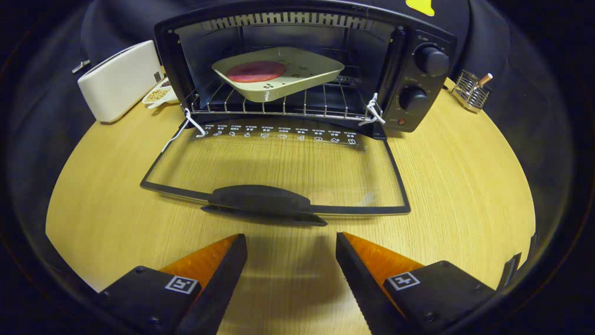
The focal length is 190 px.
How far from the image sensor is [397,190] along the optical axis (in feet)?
0.662

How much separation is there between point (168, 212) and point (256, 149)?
14.3 centimetres

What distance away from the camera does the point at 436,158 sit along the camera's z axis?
0.768ft

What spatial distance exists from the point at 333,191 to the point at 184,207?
168 mm

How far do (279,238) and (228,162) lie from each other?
0.405 feet

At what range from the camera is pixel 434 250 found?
14.9 cm

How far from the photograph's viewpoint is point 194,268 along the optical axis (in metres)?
0.085

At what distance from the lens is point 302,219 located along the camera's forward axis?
7.12 inches

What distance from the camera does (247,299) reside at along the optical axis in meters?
0.126

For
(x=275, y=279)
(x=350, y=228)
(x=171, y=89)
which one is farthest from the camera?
(x=171, y=89)

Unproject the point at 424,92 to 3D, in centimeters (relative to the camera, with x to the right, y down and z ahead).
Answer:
(15.1, -9.8, 17.4)

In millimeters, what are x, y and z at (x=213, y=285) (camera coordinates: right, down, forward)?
(-41, 69, 73)

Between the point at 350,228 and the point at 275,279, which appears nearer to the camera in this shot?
the point at 275,279

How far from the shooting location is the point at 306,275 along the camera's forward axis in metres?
0.144

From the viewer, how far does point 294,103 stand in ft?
0.744

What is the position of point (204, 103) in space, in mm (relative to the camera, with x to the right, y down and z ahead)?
(-131, -104, 236)

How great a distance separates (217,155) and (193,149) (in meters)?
0.044

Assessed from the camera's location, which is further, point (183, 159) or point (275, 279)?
point (183, 159)

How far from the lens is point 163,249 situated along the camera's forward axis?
151 mm

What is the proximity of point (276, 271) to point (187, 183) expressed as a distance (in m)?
0.152

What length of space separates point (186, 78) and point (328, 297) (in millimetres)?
314

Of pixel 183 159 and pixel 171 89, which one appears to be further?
pixel 171 89

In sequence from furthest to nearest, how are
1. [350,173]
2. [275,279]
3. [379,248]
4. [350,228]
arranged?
[350,173] → [350,228] → [275,279] → [379,248]
